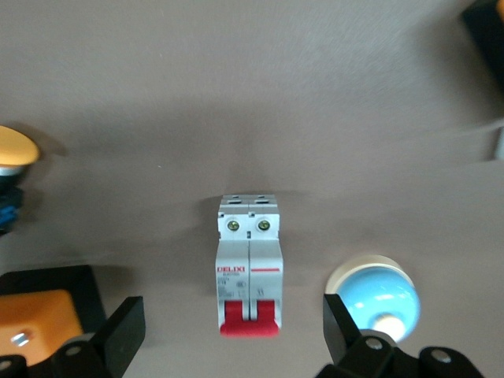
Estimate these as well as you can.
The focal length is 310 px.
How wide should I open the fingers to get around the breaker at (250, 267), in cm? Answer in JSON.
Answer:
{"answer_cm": 3.7}
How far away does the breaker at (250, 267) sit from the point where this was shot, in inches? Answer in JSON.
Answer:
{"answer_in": 6.6}
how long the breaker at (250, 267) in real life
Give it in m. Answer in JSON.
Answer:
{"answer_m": 0.090}
